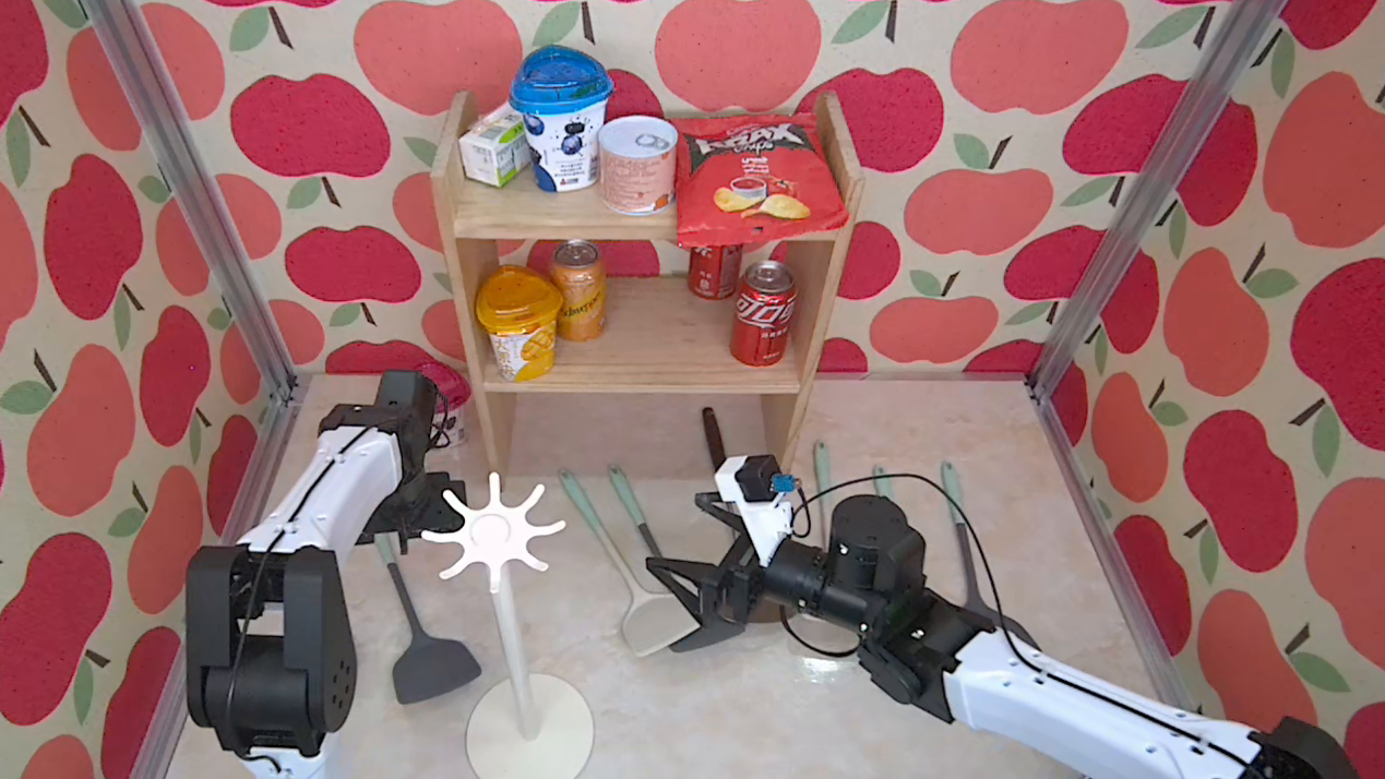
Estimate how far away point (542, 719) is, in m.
0.90
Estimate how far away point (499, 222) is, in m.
0.78
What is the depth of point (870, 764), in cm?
86.6
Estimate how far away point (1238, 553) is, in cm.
88.0
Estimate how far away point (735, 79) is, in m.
0.93
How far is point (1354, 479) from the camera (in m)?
0.73
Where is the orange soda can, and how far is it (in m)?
(577, 264), 0.903 m
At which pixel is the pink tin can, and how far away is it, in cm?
(635, 153), 74.5 cm
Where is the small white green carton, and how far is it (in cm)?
(496, 151), 78.4 cm
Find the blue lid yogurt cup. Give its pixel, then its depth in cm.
(562, 93), 75.1 cm
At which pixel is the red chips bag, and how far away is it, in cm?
(738, 181), 76.0 cm
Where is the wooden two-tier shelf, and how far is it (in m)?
(659, 336), 0.988 m
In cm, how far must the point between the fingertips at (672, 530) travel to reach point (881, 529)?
21.4
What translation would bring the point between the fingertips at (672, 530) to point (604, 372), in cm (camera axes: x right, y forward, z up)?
-6.9, 18.5, 17.0
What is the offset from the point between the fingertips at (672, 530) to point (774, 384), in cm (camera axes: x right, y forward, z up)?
13.0, 17.1, 15.4
